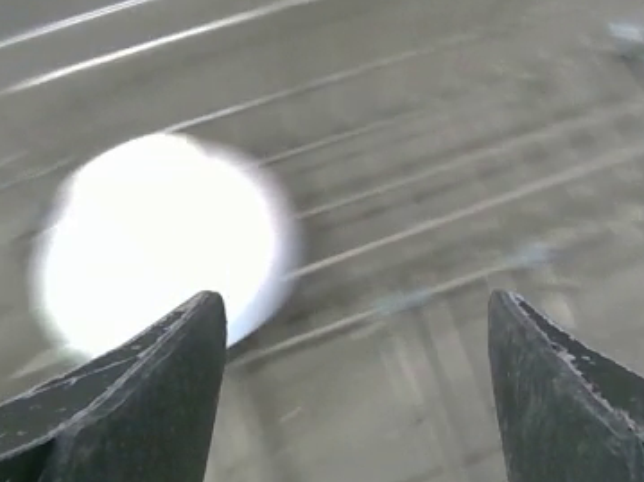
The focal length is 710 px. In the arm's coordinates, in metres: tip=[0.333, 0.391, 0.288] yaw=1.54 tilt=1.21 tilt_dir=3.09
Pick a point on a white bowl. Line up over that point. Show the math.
White bowl: pixel (171, 215)
Going straight down, the gripper lands at: (327, 402)
Gap right in the picture ≈ -0.077 m
Gap up in the picture ≈ 0.076 m
Picture right, in the arm's axes = (cos(yaw), sin(yaw)) = (cos(1.54), sin(1.54)) = (0.031, 1.000)
Picture up, in the arm's axes = (-sin(yaw), cos(yaw)) = (-1.000, 0.031)
Move = gap right × picture right + gap up × picture up = -0.077 × (0.031, 1.000) + 0.076 × (-1.000, 0.031) = (-0.078, -0.075) m
Goal = tip + move = (0.333, 0.391) + (-0.078, -0.075) = (0.255, 0.316) m
Distance to move = √((-0.078)² + (-0.075)²) = 0.108 m
Lined up before the move (within 0.02 m)? 0.108 ≥ 0.02, so no
